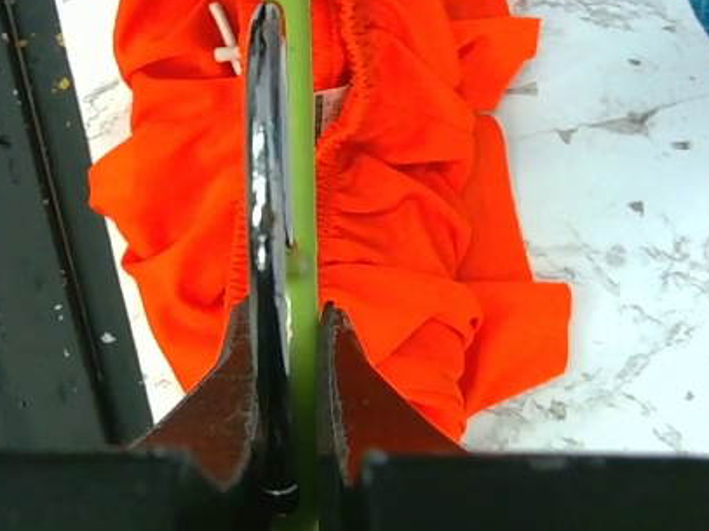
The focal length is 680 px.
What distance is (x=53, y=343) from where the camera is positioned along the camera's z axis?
0.361 metres

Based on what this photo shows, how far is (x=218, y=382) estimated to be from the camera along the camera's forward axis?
0.101 metres

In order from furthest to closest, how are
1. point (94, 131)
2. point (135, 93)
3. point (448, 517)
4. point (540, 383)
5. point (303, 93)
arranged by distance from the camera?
1. point (540, 383)
2. point (94, 131)
3. point (135, 93)
4. point (303, 93)
5. point (448, 517)

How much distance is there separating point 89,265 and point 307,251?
0.875 feet

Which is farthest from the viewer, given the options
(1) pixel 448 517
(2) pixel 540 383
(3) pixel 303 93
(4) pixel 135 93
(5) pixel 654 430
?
(5) pixel 654 430

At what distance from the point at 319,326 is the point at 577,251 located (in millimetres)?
307

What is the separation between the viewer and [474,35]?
36.3 cm

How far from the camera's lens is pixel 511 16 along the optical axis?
36.7 cm

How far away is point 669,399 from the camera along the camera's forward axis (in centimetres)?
42.2

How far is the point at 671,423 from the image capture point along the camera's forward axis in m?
0.423

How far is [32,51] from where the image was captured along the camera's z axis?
35.2 centimetres

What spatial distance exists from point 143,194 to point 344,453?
0.923 feet

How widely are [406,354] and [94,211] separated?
18.4 centimetres

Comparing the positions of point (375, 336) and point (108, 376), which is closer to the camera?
point (375, 336)

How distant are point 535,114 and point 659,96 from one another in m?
0.077

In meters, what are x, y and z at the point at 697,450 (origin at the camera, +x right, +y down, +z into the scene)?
(0.206, 0.111, 0.427)

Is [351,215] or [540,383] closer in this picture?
[351,215]

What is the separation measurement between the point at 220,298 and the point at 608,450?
24.9 centimetres

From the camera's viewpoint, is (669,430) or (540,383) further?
(669,430)

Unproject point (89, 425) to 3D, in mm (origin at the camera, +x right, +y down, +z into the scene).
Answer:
(-145, 88, 368)

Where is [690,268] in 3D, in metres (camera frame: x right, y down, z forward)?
(0.200, 0.002, 0.418)

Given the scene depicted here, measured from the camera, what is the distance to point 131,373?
1.228ft

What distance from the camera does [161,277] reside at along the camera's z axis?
33.5cm
